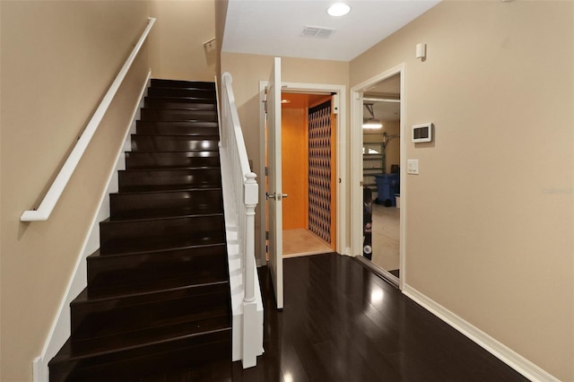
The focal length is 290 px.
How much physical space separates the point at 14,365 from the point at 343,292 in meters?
2.25

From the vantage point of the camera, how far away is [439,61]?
221cm

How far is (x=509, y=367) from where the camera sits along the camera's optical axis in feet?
5.64

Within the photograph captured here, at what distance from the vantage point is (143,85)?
12.0ft

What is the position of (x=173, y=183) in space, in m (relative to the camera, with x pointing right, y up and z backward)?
(-1.08, 0.07, -2.72)

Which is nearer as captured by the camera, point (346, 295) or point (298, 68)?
point (346, 295)

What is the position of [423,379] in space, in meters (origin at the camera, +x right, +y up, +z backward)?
(0.78, -1.07, -1.62)

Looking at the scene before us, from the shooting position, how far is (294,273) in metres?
3.15

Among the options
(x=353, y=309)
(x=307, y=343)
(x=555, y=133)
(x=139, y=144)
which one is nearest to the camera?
(x=555, y=133)

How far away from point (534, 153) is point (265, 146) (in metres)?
2.32

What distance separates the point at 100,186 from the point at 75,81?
785 mm

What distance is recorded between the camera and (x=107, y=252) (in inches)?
78.8

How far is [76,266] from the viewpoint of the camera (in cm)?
178

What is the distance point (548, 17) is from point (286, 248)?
3389 mm

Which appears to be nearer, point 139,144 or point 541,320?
point 541,320

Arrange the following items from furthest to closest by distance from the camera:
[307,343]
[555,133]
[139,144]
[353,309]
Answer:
[139,144] > [353,309] > [307,343] > [555,133]

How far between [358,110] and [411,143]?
3.68 feet

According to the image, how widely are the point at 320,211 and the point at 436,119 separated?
2470 mm

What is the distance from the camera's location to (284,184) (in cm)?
513

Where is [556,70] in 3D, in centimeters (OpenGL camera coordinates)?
(140, 63, -149)

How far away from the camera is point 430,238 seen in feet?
7.79

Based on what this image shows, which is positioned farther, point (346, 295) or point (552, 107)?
point (346, 295)

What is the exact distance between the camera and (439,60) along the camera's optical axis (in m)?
2.20
